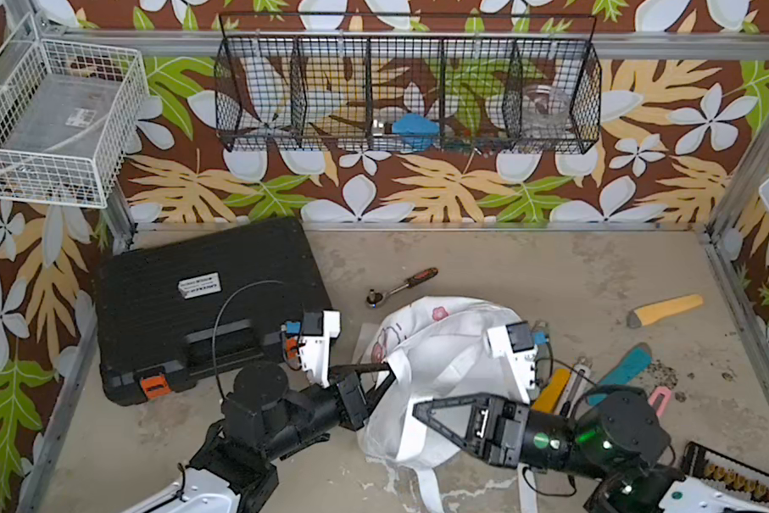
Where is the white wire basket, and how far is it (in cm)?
(52, 118), 86.2 cm
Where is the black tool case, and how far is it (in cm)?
(196, 307), 102.7 cm
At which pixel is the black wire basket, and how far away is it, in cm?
(302, 97), 100.5 cm
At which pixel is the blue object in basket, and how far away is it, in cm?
(413, 128), 94.6 cm
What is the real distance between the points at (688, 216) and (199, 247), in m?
0.968
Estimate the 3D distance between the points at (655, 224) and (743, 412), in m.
0.440
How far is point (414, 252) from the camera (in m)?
1.206
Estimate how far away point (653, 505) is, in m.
0.585
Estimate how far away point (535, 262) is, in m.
1.181
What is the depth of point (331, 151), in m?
1.148
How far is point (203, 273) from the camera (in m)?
1.061
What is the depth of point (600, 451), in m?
0.577
